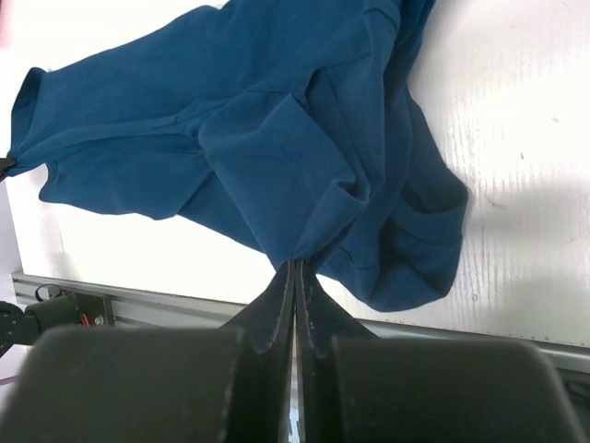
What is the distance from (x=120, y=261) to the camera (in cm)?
47.9

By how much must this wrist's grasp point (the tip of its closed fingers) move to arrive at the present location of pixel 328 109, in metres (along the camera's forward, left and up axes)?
(0.095, -0.021, 0.091)

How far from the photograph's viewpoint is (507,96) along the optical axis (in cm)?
20.9

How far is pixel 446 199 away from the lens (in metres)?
0.223

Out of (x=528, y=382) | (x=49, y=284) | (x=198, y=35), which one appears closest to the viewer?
(x=528, y=382)

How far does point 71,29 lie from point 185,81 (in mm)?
244

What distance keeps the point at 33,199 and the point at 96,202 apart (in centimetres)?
23.5

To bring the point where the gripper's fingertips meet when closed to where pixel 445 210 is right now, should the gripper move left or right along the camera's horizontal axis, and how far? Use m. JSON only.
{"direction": "right", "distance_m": 0.090}

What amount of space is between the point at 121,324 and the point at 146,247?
0.137 m

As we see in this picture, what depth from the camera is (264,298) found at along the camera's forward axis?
0.100 meters

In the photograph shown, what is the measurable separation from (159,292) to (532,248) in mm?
388

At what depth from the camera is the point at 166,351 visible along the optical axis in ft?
0.111

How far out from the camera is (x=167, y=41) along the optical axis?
1.135ft

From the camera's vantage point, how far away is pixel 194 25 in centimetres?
32.4

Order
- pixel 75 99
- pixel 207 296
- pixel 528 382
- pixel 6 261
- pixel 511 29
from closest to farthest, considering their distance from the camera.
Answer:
pixel 528 382 → pixel 511 29 → pixel 207 296 → pixel 75 99 → pixel 6 261

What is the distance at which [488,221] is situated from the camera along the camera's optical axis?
0.224m

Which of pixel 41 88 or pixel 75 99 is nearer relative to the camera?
pixel 75 99

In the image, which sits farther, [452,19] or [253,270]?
[253,270]

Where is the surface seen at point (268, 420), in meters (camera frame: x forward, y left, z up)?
(0.058, 0.005, -0.033)

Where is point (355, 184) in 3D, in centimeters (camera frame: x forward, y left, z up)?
(21.9, -3.4, 2.1)

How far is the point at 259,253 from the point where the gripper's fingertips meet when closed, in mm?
191

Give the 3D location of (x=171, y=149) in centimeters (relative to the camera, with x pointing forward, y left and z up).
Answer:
(36.7, 12.9, 7.0)

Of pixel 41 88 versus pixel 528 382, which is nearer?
pixel 528 382

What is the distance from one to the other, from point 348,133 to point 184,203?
0.649 feet

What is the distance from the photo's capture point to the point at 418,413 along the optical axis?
0.030 m

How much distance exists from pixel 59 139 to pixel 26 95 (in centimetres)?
13.8

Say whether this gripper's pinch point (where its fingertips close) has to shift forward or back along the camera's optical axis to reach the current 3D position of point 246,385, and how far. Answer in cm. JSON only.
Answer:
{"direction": "back", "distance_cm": 10.9}
